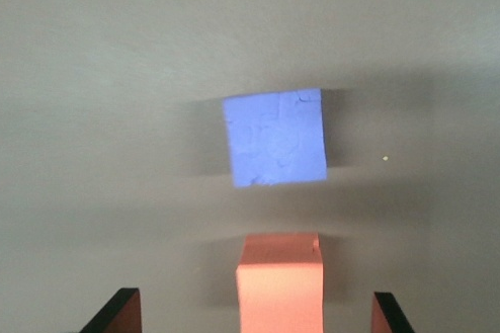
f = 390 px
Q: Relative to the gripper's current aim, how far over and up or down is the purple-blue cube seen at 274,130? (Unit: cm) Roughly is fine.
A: 1 cm to the right, 8 cm up
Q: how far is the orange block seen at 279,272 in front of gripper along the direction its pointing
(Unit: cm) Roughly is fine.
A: ~10 cm
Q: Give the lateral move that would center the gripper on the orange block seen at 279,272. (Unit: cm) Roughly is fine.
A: 1 cm to the right
